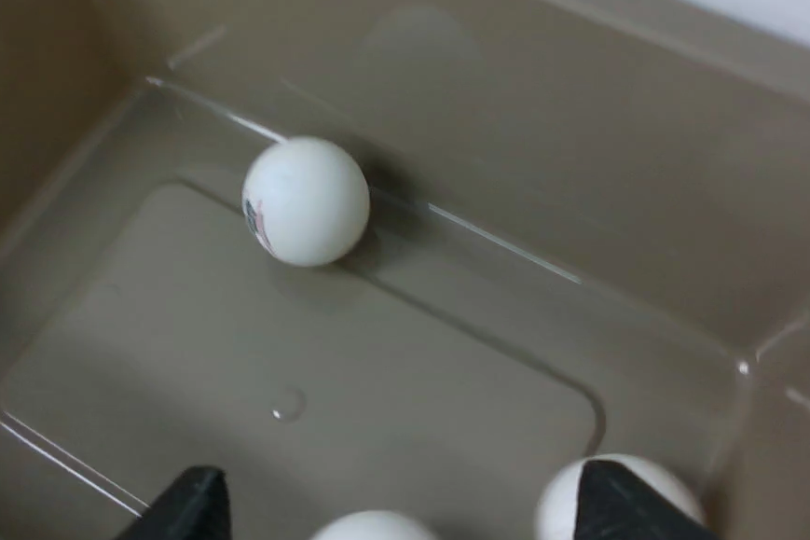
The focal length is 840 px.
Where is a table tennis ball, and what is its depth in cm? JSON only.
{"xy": [304, 196], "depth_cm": 25.6}
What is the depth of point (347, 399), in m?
0.264
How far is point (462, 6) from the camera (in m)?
0.224
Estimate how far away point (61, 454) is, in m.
0.265
